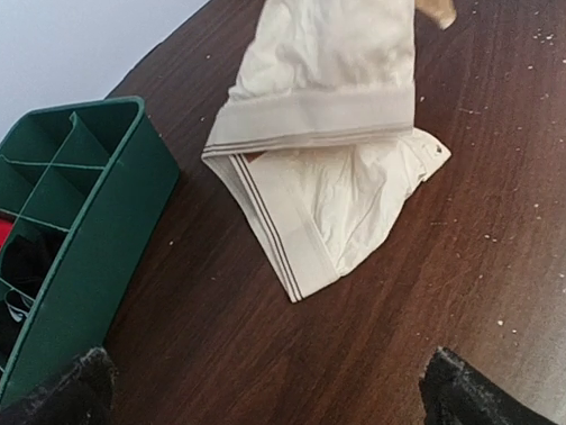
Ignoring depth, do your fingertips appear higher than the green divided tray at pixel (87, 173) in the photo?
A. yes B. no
B
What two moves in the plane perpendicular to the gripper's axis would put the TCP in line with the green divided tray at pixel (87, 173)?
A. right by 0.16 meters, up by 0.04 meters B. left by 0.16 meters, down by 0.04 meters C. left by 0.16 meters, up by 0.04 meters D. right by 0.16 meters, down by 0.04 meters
B
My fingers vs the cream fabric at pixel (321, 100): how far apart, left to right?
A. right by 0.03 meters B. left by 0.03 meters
A
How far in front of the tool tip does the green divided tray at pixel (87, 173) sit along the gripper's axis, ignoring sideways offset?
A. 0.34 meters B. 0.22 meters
B
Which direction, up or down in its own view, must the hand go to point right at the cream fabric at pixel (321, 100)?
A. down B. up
B
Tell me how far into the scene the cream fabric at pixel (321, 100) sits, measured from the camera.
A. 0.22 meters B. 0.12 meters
A
